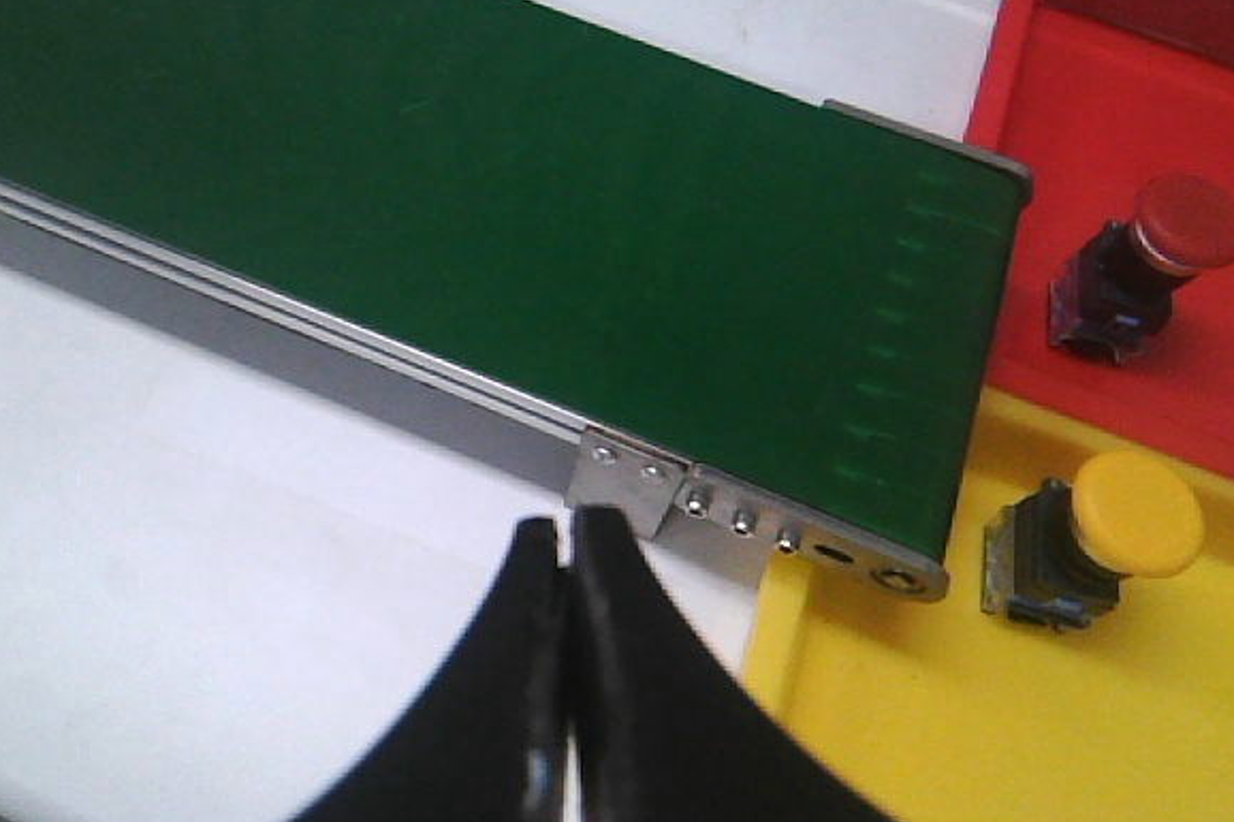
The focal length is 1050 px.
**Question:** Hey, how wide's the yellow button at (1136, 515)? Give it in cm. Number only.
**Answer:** 4

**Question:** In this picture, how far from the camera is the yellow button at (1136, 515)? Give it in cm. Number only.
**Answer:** 31

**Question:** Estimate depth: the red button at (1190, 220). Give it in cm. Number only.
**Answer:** 36

